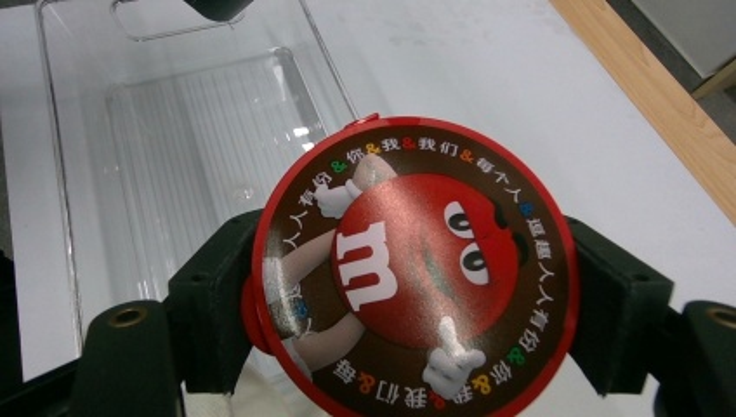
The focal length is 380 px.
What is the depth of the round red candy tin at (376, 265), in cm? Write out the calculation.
True size: about 6.7 cm
Opposite edges: (254, 265), (575, 265)
Size in the image = 575 - 254 = 321 px
Depth = focal length * true size / size in the image = 380 * 6.7 / 321 = 7.9 cm
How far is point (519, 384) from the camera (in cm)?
7.3
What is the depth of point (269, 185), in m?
0.274
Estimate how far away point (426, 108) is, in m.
0.318
